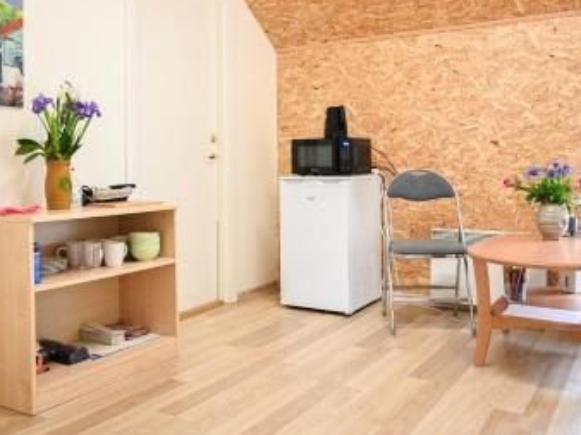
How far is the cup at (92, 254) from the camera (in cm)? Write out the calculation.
Opposite edges: (92, 239), (92, 268)
True span ≈ 12.3 cm
Span in pixels = 268 - 239 = 29 px
Focal length ≈ 600 px
Depth = focal length × true span / span in pixels = 600 × 12.3 / 29 = 254.5 cm
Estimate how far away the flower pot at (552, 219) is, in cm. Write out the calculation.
Opposite edges: (552, 204), (552, 240)
True span ≈ 18.0 cm
Span in pixels = 240 - 204 = 36 px
Depth = focal length × true span / span in pixels = 600 × 18.0 / 36 = 300.0 cm
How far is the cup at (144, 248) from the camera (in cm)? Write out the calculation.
Opposite edges: (128, 246), (161, 246)
True span ≈ 14.9 cm
Span in pixels = 161 - 128 = 33 px
Depth = focal length × true span / span in pixels = 600 × 14.9 / 33 = 270.9 cm
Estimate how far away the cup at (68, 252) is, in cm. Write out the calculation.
Opposite edges: (73, 240), (73, 269)
True span ≈ 12.6 cm
Span in pixels = 269 - 240 = 29 px
Depth = focal length × true span / span in pixels = 600 × 12.6 / 29 = 260.7 cm
